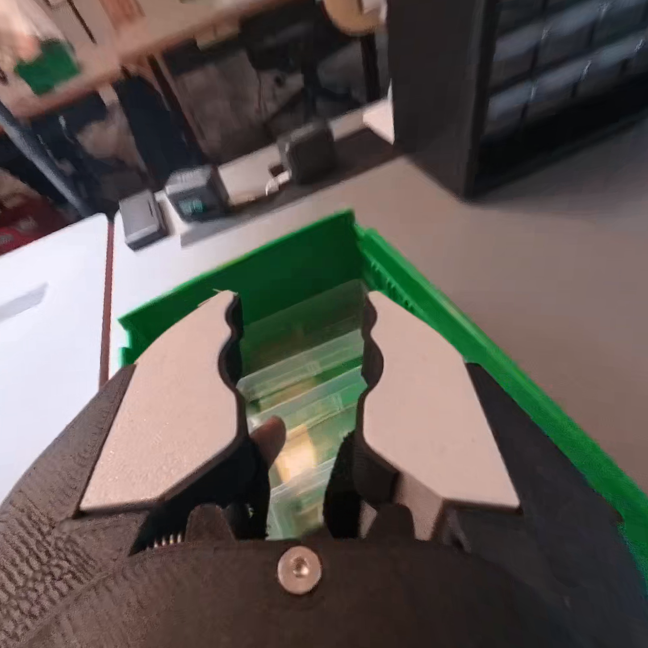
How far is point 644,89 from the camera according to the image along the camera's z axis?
424mm

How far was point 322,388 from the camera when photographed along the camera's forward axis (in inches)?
11.12

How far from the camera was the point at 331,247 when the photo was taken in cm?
31.5

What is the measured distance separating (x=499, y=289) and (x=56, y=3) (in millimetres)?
2835

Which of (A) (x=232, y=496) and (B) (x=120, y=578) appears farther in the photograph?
(A) (x=232, y=496)

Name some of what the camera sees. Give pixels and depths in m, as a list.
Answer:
- black cabinet [570, 47]: 0.352 m
- green bin [478, 339]: 0.202 m

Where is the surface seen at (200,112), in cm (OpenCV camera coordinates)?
(-99.8, -169.3, 283.2)

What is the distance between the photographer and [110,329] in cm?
41.9

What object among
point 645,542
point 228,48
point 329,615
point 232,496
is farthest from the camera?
point 228,48

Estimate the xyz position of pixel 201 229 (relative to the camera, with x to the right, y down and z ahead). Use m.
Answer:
(-0.180, -0.137, 0.516)

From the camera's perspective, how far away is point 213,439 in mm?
71

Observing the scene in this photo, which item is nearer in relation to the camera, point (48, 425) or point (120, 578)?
point (120, 578)

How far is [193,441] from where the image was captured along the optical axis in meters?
0.071

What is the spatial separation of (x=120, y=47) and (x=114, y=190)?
1024 mm

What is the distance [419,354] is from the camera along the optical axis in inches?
3.81

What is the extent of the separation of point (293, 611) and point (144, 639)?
0.018 m

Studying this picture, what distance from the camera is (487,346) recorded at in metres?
0.198

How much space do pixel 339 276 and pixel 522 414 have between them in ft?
0.877
